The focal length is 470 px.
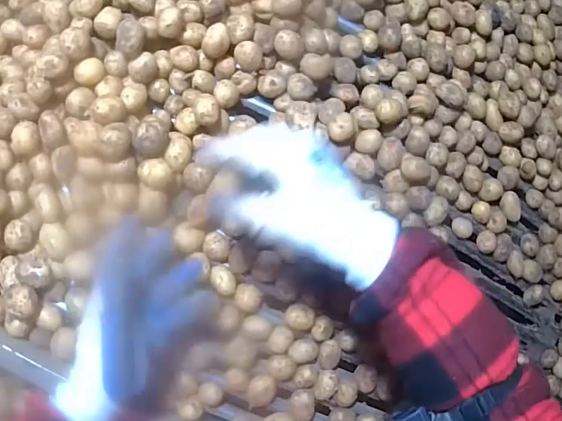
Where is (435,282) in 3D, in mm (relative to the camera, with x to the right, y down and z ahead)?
(116, 51, 328)

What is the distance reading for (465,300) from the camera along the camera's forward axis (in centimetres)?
33.5

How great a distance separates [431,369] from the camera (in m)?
0.326

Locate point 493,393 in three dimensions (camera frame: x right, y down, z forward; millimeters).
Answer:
(177, 137, 320)

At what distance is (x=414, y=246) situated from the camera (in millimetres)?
333

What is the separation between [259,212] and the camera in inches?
13.82

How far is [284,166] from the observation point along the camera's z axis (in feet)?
1.117

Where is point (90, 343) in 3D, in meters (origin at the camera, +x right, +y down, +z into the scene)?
(-0.143, 0.104, 0.326)

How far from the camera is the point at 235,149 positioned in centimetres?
35.5

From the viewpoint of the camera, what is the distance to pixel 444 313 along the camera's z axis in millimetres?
321

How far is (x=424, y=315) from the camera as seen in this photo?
0.321 metres

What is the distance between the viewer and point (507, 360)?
320 millimetres
